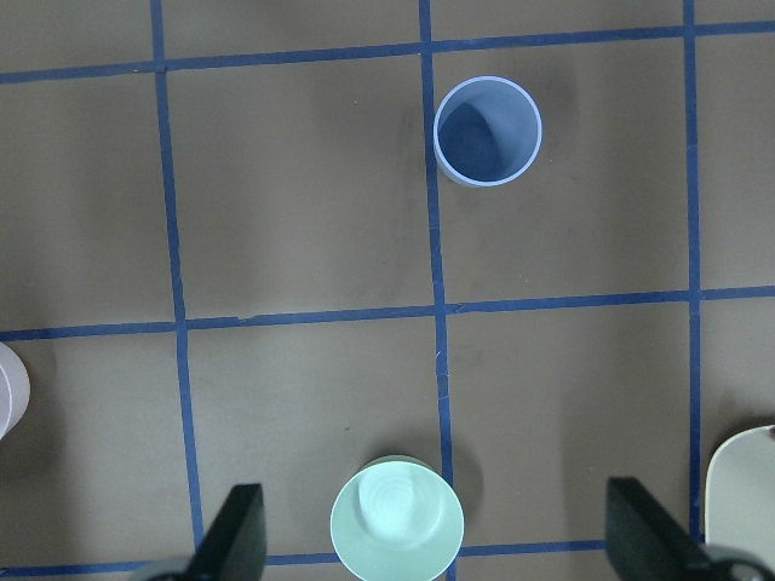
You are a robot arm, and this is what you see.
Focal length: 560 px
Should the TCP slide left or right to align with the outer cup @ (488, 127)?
right

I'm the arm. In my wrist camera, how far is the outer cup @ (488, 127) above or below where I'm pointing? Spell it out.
sixteen centimetres up

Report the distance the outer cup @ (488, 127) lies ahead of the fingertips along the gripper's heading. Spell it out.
thirty-six centimetres

